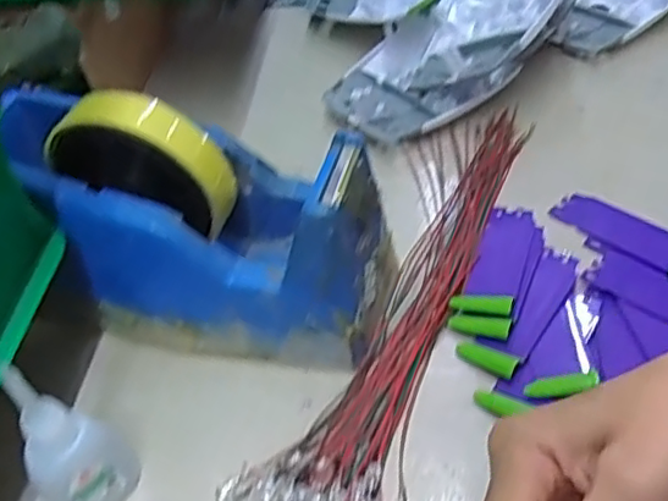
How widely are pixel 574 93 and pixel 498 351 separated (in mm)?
213

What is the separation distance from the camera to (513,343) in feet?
1.08

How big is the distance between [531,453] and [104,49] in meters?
0.36

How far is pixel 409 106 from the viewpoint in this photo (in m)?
0.45

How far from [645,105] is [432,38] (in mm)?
143

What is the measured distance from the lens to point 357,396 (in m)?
0.33

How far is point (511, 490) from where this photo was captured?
0.750 feet

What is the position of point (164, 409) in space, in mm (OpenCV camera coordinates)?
(-79, 75, 340)

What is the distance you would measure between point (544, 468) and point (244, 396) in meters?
0.16

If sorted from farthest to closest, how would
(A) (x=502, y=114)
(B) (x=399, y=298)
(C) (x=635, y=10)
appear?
1. (C) (x=635, y=10)
2. (A) (x=502, y=114)
3. (B) (x=399, y=298)

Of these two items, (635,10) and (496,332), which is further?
(635,10)

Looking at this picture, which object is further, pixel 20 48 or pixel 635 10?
pixel 635 10

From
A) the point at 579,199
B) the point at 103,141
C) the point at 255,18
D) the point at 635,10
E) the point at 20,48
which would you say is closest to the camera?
the point at 20,48

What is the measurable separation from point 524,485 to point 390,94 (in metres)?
0.29

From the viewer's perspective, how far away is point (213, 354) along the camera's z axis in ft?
1.15

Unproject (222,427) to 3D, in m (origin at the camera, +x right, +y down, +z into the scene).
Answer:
(-0.051, 0.081, 0.331)

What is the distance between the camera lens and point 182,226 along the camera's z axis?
0.31m

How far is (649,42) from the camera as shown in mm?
487

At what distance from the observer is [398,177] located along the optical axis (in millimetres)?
428

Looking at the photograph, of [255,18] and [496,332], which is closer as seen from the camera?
[496,332]

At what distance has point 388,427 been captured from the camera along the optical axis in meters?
0.31

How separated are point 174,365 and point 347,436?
96 millimetres

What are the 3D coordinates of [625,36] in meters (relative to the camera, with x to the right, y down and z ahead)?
(0.198, -0.145, 0.477)
